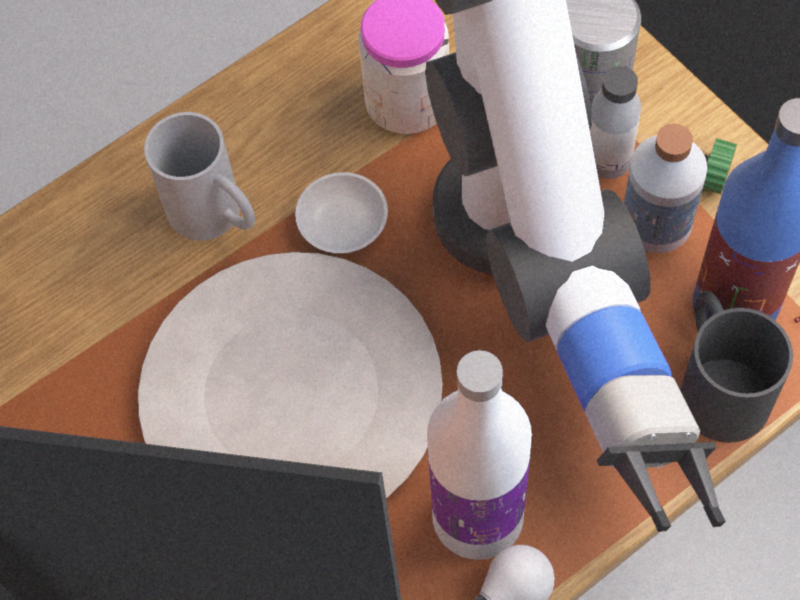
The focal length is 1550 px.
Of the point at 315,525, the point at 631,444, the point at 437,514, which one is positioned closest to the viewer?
the point at 315,525

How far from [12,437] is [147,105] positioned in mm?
1567

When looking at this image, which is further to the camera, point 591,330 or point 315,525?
point 591,330

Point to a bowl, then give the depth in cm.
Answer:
[341,212], 142.6 cm

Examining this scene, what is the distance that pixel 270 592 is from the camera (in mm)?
1048

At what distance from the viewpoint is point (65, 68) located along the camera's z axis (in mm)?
2387

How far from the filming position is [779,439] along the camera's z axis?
6.804 ft

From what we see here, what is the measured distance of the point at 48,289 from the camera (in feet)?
4.622

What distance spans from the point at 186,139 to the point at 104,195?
0.371 ft

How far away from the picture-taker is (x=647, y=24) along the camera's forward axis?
1.908 m

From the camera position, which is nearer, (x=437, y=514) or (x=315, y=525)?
(x=315, y=525)

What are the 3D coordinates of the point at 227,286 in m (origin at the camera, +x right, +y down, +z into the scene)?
(-0.154, -0.012, 1.388)

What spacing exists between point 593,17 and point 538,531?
0.457 meters

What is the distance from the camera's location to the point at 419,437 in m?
1.316

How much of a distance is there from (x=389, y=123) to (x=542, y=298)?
29.9cm

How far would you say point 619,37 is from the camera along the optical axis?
1371 mm

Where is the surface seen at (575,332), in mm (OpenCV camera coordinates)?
(137, 25, 1210)

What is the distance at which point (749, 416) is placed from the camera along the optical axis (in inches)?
49.79
